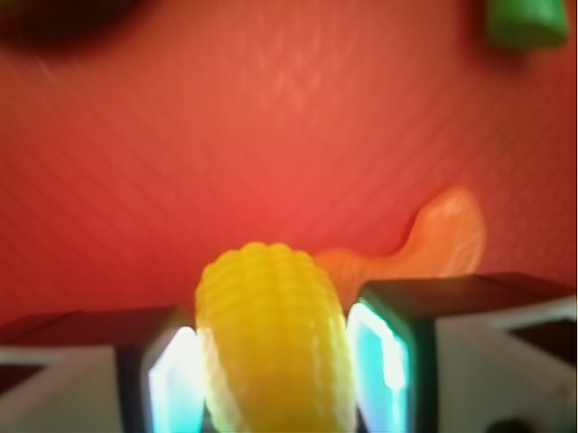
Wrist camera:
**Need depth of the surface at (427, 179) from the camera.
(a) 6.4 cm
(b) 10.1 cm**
(b) 10.1 cm

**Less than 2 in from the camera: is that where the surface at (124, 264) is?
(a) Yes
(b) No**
(b) No

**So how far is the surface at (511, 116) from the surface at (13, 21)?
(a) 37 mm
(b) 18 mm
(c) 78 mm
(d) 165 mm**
(d) 165 mm

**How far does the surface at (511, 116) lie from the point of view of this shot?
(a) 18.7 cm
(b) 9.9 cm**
(b) 9.9 cm

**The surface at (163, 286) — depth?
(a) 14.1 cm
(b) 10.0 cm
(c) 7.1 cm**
(b) 10.0 cm

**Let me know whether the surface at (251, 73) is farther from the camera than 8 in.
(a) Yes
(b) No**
(b) No

